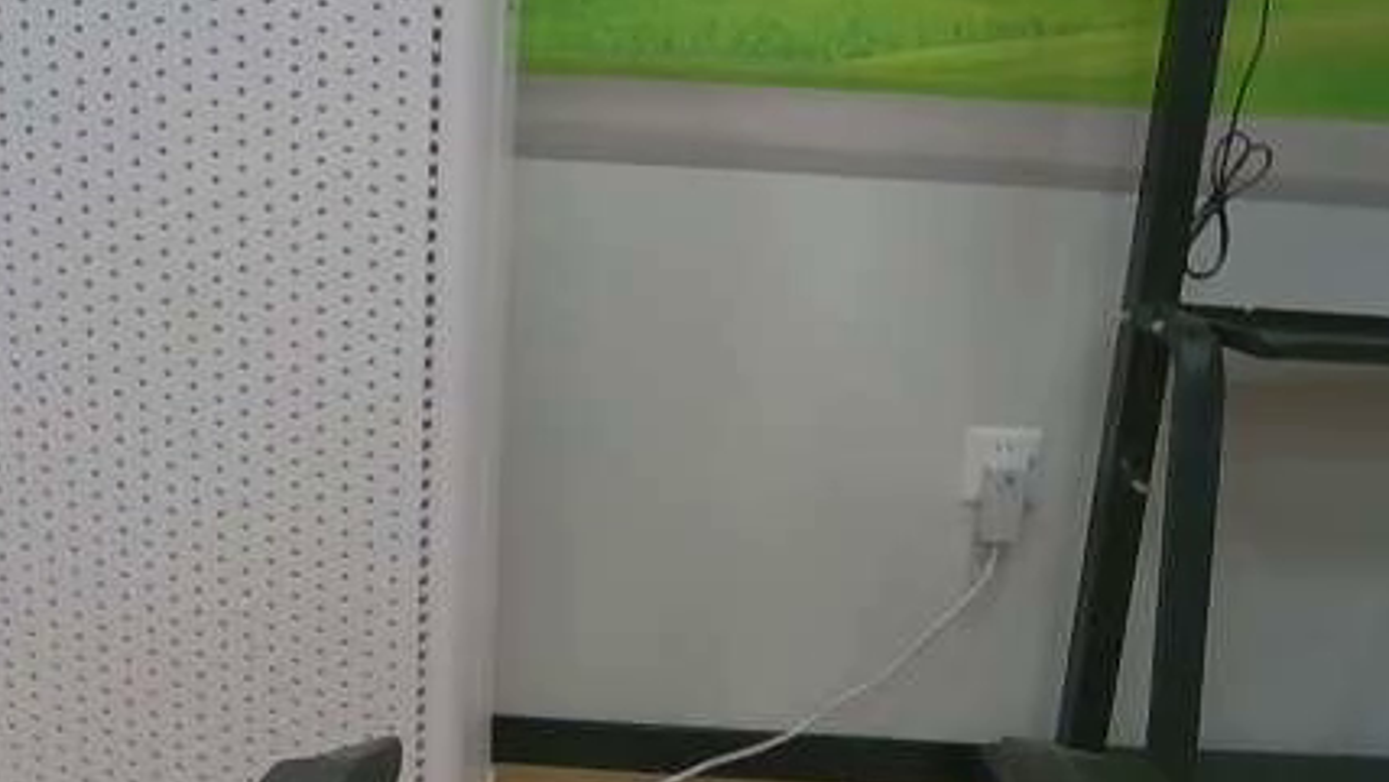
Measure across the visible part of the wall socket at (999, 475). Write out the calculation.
Actual span ≈ 12.4 cm
Opposite edges: (995, 544), (1002, 430)
Span in the image = √((1002 - 995)² + (544 - 430)²) = 114 px
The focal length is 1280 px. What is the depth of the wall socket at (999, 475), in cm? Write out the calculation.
Distance = focal length × actual span / span in the image = 1280 × 12.4 / 114 = 139.2 cm
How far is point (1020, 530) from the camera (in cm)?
141.9
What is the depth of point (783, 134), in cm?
132.1
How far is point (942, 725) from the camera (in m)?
1.48
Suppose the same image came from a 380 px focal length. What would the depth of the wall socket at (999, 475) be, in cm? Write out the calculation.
Distance = focal length × actual span / span in the image = 380 × 12.4 / 114 = 41.3 cm
